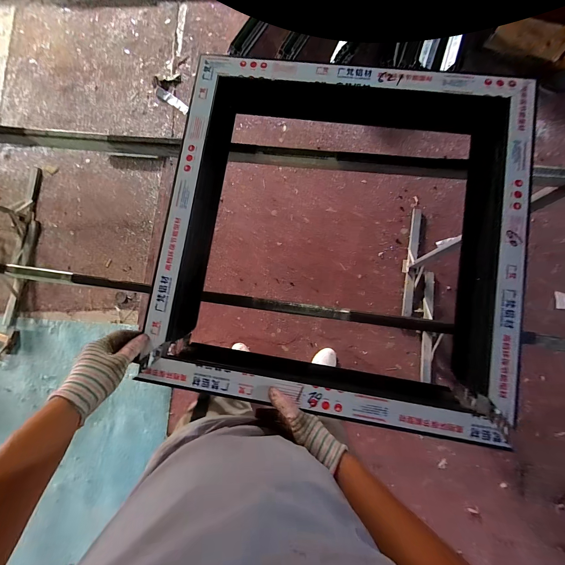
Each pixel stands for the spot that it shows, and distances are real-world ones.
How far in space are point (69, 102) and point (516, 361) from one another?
101.12 inches

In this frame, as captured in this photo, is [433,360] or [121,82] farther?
[121,82]

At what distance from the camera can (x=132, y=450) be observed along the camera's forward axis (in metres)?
1.44

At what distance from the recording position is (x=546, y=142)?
1.62 metres

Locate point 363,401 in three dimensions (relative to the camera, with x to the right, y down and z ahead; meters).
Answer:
(0.131, 0.191, 0.434)

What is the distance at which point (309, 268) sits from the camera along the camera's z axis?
1477 mm

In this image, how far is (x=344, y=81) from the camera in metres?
0.50

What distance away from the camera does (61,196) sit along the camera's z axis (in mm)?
1655

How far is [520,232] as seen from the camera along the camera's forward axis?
454mm

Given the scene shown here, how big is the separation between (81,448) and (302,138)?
2107 millimetres

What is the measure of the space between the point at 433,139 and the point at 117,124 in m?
1.93

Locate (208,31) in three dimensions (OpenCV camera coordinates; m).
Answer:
(-0.482, -1.633, 1.752)

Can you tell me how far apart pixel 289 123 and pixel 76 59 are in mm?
1519

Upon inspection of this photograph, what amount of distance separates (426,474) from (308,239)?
1322mm

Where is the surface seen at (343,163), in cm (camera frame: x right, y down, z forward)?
(13.1, -25.5, 57.9)

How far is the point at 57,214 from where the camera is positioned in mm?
1647

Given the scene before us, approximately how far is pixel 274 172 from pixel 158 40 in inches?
49.24

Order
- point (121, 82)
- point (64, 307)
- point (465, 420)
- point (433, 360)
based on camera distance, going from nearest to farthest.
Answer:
point (465, 420) < point (433, 360) < point (64, 307) < point (121, 82)

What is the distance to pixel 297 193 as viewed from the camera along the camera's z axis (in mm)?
1553

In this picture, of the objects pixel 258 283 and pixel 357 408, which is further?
pixel 258 283

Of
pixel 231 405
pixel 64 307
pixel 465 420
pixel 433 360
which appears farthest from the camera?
pixel 64 307

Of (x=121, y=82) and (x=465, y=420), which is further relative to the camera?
(x=121, y=82)

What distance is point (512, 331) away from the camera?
435 mm
